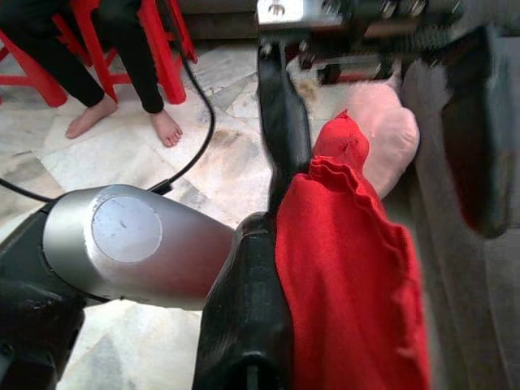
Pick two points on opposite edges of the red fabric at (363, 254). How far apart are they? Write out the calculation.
Real size ≈ 2.5 cm
Edges: (277, 266), (412, 248)
Size in pixels = √((412 − 277)² + (266 − 248)²) = 136 px
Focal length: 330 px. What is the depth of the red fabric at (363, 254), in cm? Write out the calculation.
Depth = focal length × real size ÷ size in pixels = 330 × 2.5 ÷ 136 = 6.1 cm
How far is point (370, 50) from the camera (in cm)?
13.8
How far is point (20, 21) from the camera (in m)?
0.975
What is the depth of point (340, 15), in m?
0.122
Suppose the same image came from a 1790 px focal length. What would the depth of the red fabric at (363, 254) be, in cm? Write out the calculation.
Depth = focal length × real size ÷ size in pixels = 1790 × 2.5 ÷ 136 = 32.9 cm
